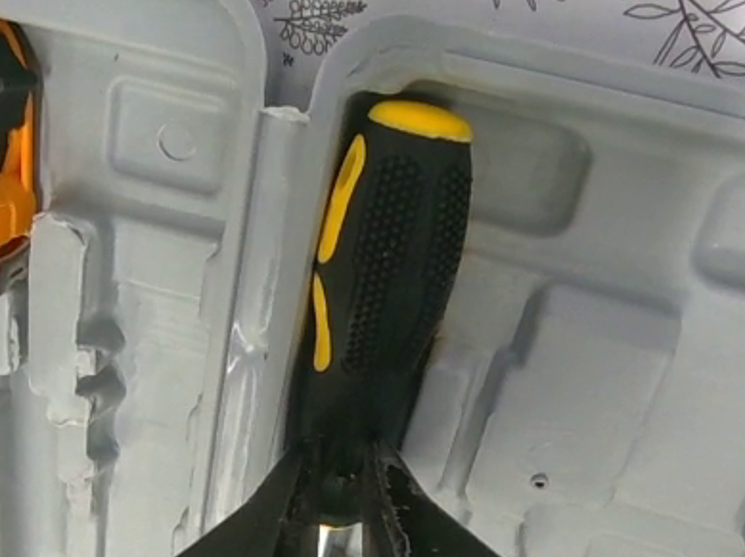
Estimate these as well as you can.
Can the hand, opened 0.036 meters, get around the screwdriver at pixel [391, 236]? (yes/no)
Yes.
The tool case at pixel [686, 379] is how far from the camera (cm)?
13.8 centimeters.
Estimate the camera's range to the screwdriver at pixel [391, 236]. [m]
0.122 meters.
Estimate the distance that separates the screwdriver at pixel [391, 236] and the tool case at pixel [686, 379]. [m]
0.063 meters.
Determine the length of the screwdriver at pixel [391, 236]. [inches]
3.2 inches.
